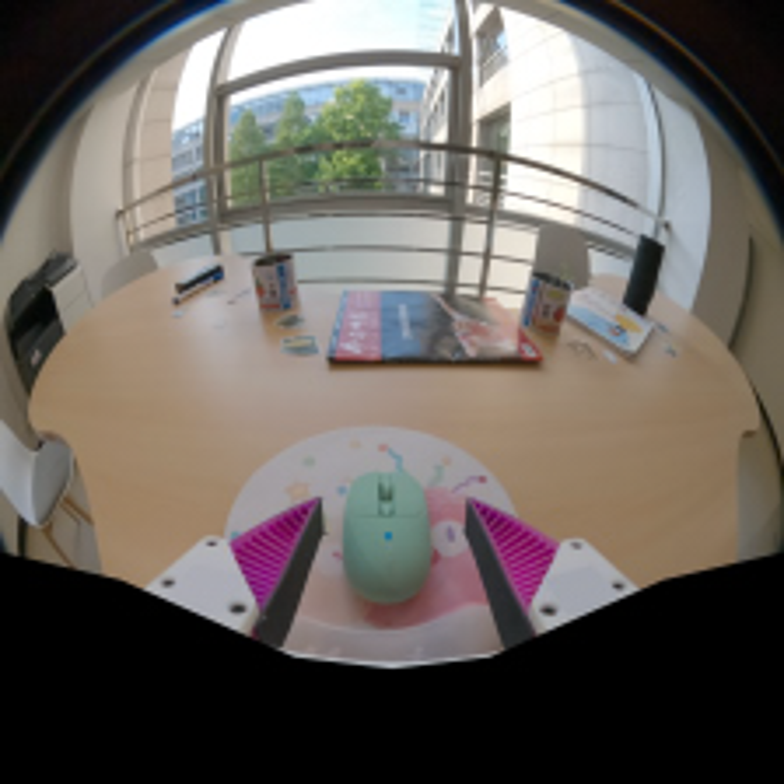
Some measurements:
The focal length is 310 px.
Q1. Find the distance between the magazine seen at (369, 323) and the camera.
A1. 43 cm

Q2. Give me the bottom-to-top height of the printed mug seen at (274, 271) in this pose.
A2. 8 cm

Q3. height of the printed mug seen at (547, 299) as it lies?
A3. 8 cm

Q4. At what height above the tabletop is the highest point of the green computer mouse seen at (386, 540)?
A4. 4 cm

